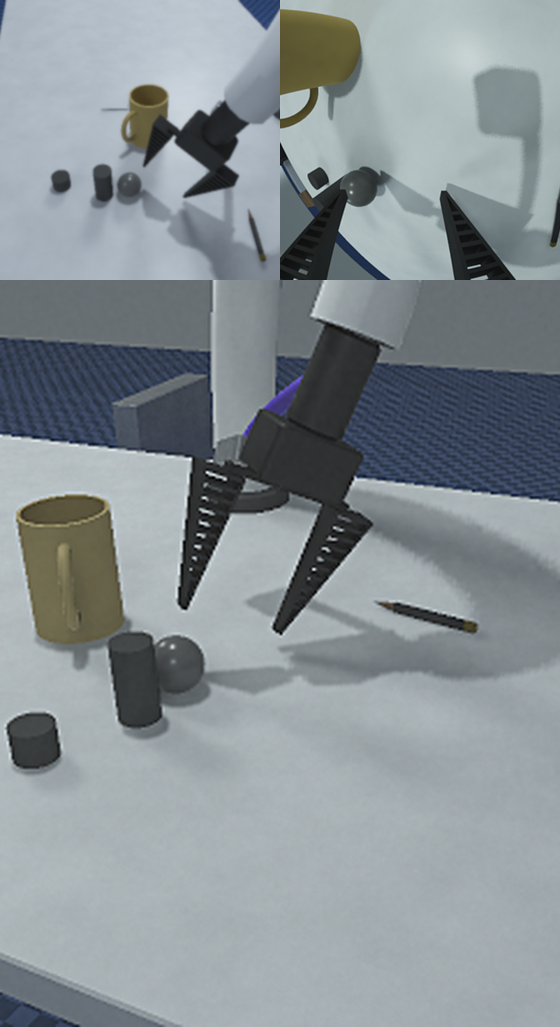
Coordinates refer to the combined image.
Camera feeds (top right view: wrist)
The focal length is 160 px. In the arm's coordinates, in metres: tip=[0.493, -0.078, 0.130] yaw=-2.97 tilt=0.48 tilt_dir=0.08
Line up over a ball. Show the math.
Ball: at (359, 188)
Going straight down, the gripper lands at: (410, 174)
Gap right in the image ≈ -0.042 m
Gap up in the image ≈ -0.011 m
Image right, in the arm's axes = (cos(yaw), sin(yaw)) = (cos(-2.97), sin(-2.97)) = (-0.985, -0.171)
Image up, in the arm's axes = (-sin(yaw), cos(yaw)) = (0.171, -0.985)
Move = gap right · image right + gap up · image up = -0.042 · (-0.985, -0.171) + (-0.011) · (0.171, -0.985) = (0.039, 0.018) m
New position = tip + move = (0.493, -0.078) + (0.039, 0.018) = (0.532, -0.060) m
Length of the move = √(0.039² + 0.018²) = 0.043 m
Lined up to begin with (within 0.02 m)? 0.043 ≥ 0.02, so no
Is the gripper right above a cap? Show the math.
Cap: at (318, 178)
Going straight down, the gripper lands at: (410, 174)
Gap right in the image ≈ -0.156 m
Gap up in the image ≈ -0.055 m
Image right, in the arm's axes = (cos(yaw), sin(yaw)) = (cos(-2.97), sin(-2.97)) = (-0.985, -0.171)
Image up, in the arm's axes = (-sin(yaw), cos(yaw)) = (0.171, -0.985)
Move = gap right · image right + gap up · image up = -0.156 · (-0.985, -0.171) + (-0.055) · (0.171, -0.985) = (0.144, 0.081) m
New position = tip + move = (0.493, -0.078) + (0.144, 0.081) = (0.637, 0.003) m
Length of the move = √(0.144² + 0.081²) = 0.165 m
Lined up (within 0.02 m)? 0.165 ≥ 0.02, so no
